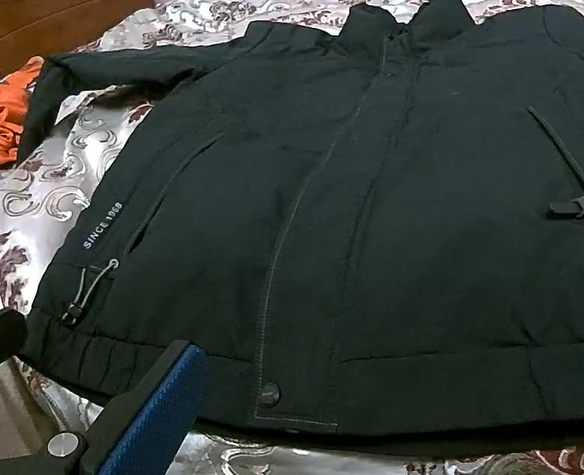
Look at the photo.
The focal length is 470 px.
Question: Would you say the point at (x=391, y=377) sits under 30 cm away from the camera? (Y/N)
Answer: Y

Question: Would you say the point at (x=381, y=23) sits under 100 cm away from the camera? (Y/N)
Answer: Y

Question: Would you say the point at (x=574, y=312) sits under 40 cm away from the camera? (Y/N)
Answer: Y

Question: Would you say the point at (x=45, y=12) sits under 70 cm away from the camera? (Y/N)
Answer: N

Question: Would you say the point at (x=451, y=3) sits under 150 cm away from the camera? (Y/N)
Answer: Y

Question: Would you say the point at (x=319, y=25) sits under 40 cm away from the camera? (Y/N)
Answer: N

